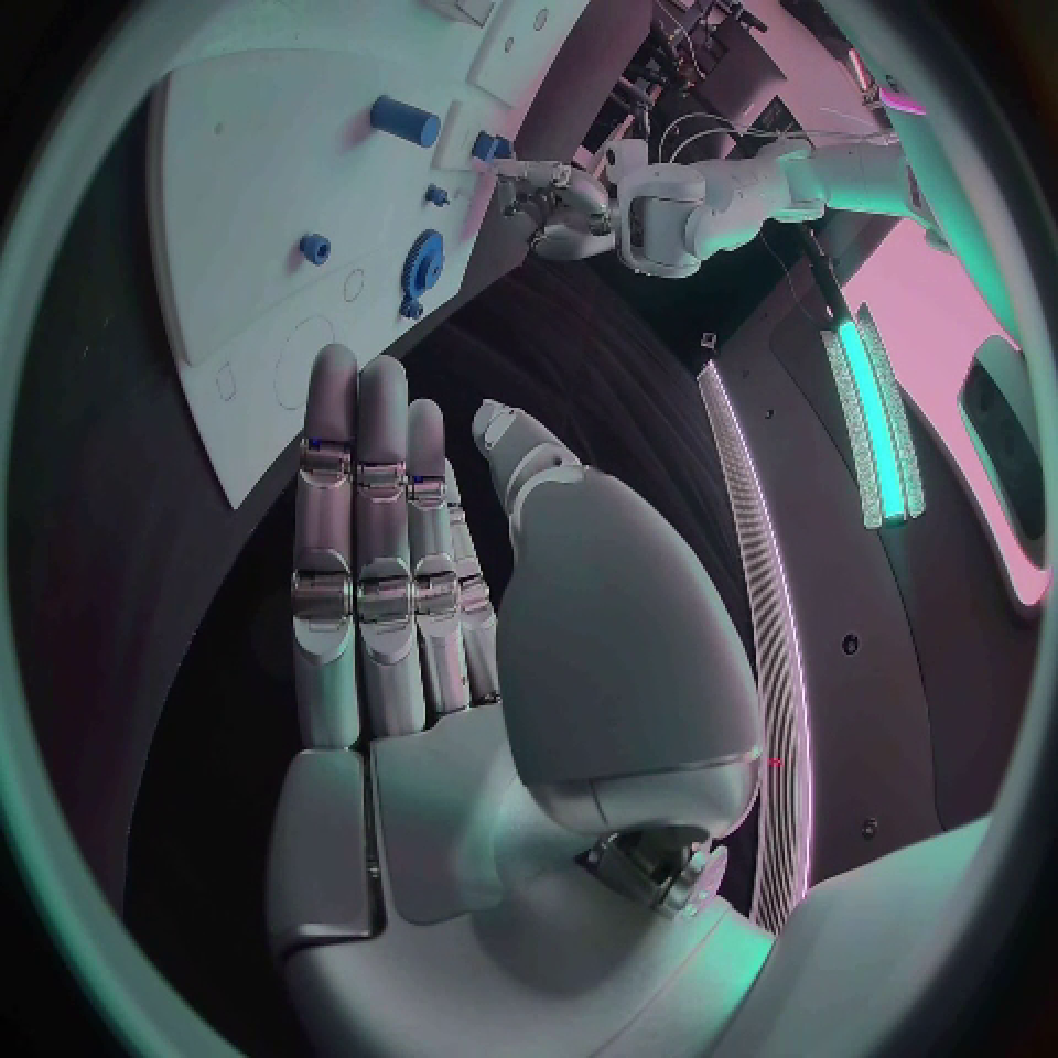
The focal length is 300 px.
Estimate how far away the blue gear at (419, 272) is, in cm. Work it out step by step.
True size ≈ 5.9 cm
Edges: (408, 296), (439, 234)
Apparent size = √((439 − 408)² + (296 − 234)²) = 69 px
Distance from the camera = focal length × true size ÷ apparent size = 300 × 5.9 ÷ 69 = 25.7 cm
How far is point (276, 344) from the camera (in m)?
0.136
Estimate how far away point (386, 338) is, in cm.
28.0
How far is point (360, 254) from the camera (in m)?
0.165
